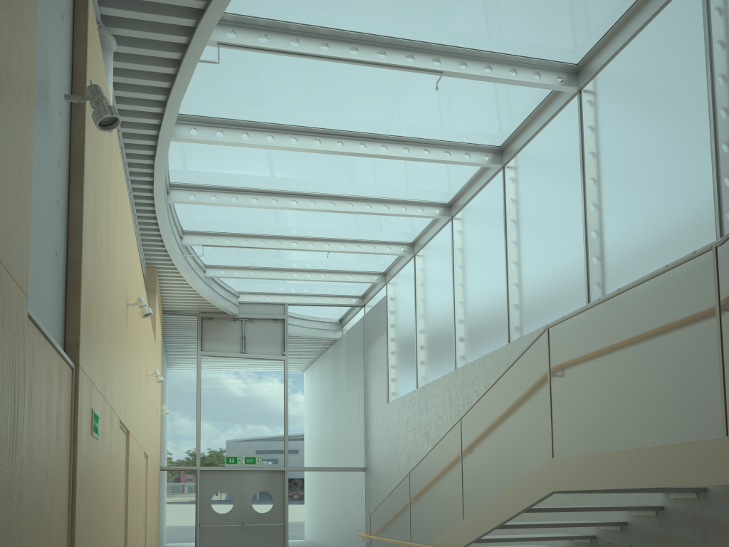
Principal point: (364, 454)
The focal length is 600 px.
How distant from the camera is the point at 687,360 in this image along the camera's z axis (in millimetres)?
3320

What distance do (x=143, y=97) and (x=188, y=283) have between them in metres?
5.66

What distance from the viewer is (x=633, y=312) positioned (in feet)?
12.2

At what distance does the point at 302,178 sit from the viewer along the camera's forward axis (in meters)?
8.85

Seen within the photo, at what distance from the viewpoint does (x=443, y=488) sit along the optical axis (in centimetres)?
644

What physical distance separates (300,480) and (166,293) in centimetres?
501

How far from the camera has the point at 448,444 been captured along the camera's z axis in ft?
20.8

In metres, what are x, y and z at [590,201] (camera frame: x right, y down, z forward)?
(2.47, -2.77, 6.61)

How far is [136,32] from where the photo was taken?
5.10m

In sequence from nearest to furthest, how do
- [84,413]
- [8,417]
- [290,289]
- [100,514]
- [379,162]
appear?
[8,417] → [84,413] → [100,514] → [379,162] → [290,289]

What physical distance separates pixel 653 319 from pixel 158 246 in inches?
333

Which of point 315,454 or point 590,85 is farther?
point 315,454

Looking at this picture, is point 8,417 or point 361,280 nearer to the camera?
point 8,417

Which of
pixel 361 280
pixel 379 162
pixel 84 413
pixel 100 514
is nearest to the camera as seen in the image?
pixel 84 413

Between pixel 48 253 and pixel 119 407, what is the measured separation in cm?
236

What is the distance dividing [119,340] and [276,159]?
468 centimetres

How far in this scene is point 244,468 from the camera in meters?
13.8

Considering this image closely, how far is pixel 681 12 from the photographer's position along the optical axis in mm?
5410

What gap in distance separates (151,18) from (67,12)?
2379 millimetres

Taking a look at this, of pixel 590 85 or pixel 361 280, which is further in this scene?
pixel 361 280

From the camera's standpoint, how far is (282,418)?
1417 centimetres

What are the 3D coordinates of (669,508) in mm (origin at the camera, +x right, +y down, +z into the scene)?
(2742, 488, 5437)

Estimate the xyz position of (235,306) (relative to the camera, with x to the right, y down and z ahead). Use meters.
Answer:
(-2.96, -3.41, 13.95)
